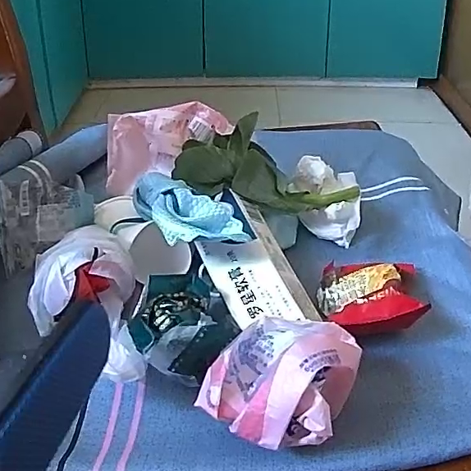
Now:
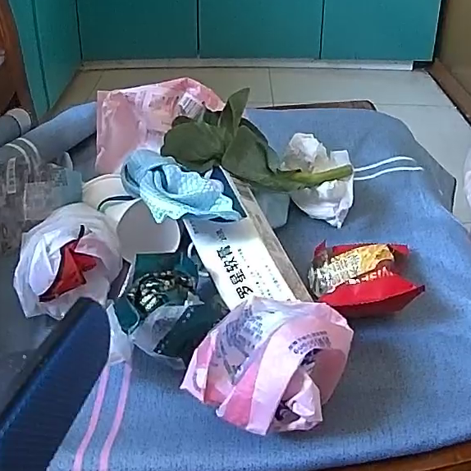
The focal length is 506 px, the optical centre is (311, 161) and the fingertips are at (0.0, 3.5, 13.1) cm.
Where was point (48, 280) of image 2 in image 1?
[62, 300]
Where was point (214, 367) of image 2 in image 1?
[227, 385]
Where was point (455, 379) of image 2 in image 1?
[463, 393]
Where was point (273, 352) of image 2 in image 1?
[285, 369]
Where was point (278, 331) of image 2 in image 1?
[289, 350]
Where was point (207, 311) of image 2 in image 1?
[220, 330]
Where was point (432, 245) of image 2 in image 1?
[438, 263]
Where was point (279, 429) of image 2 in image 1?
[291, 444]
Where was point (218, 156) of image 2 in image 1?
[229, 178]
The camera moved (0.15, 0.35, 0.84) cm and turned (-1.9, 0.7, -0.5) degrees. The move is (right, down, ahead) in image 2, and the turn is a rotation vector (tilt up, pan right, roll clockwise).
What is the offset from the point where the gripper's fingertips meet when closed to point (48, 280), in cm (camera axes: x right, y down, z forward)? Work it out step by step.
Same point in image 1: (62, 300)
Lens distortion: too large to triangulate
Estimated depth ≈ 26.2 cm
Right of the camera ≈ -15.5 cm
Down from the camera ≈ 7.0 cm
From the fingertips = (right, down, depth) - fingertips = (-15.5, 7.0, 26.2) - (0.0, 3.5, 13.1) = (-15.5, 3.5, 13.1) cm
Would the fingertips close on that exact spot? no
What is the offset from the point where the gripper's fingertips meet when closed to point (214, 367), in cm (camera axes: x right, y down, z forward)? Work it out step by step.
Same point in image 1: (227, 385)
Lens distortion: too large to triangulate
Estimated depth ≈ 22.4 cm
Right of the camera ≈ -4.7 cm
Down from the camera ≈ 9.9 cm
From the fingertips = (right, down, depth) - fingertips = (-4.7, 9.9, 22.4) - (0.0, 3.5, 13.1) = (-4.7, 6.4, 9.3) cm
Would the fingertips close on that exact spot? no
